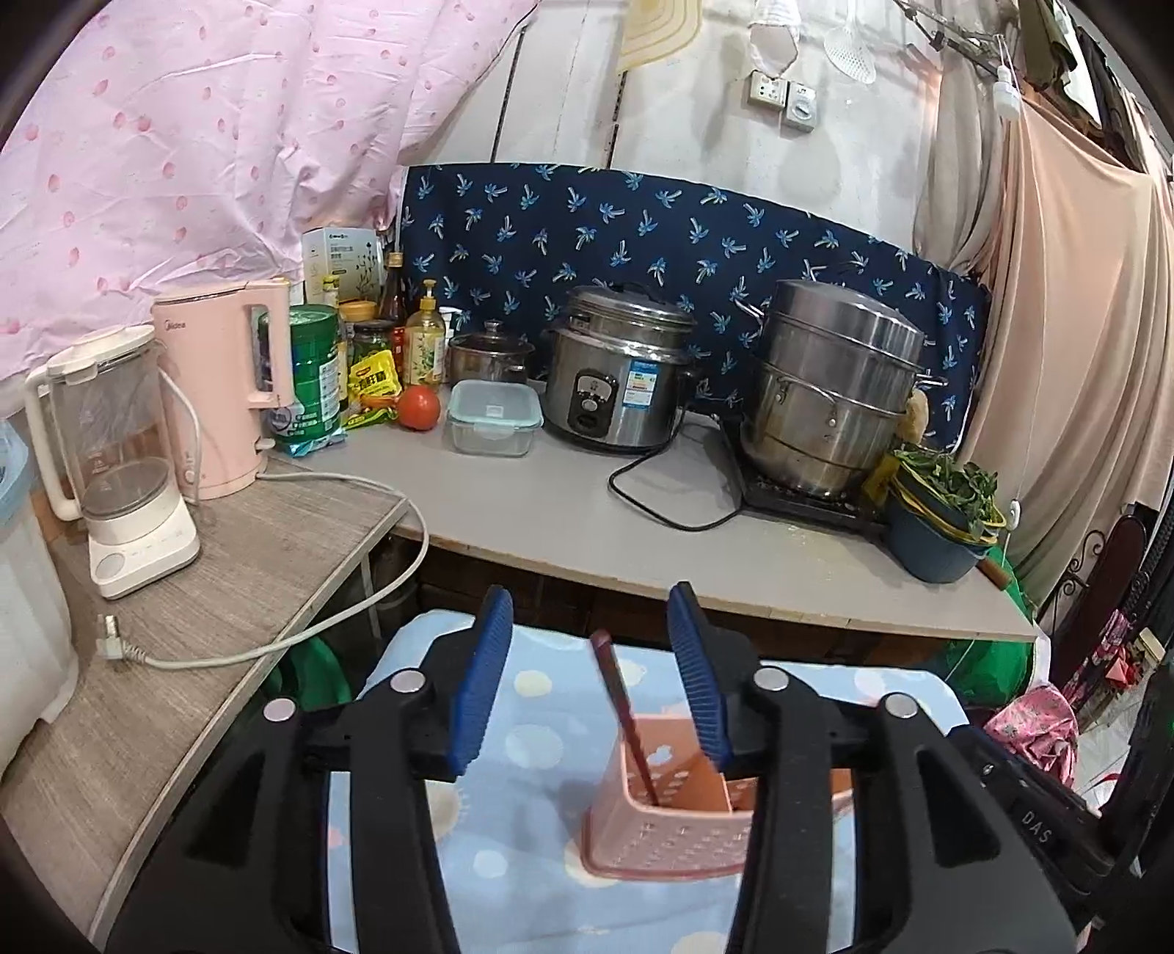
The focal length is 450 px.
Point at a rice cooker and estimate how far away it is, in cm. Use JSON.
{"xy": [621, 369], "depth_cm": 69.4}
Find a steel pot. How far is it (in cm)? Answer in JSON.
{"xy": [478, 356], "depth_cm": 84.9}
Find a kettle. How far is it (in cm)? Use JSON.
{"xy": [221, 365], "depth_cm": 36.8}
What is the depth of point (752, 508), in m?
0.695
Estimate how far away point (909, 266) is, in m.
0.766
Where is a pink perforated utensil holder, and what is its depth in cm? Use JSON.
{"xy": [698, 829], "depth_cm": 17.7}
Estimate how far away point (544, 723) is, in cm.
35.0
